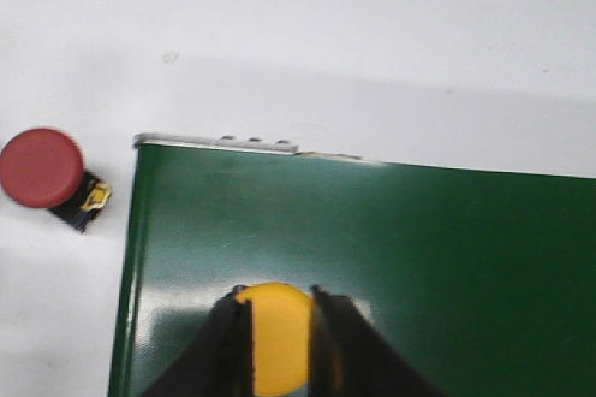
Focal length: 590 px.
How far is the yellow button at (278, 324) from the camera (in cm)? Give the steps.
True size ≈ 2.4 cm
Opposite edges: (270, 283), (292, 391)
Size in pixels = √((292 - 270)² + (391 - 283)²) = 110 px
Depth = focal length × true size / size in pixels = 590 × 2.4 / 110 = 12.9 cm
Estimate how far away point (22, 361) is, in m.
0.325
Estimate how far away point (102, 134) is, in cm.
35.2
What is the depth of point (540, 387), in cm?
28.4
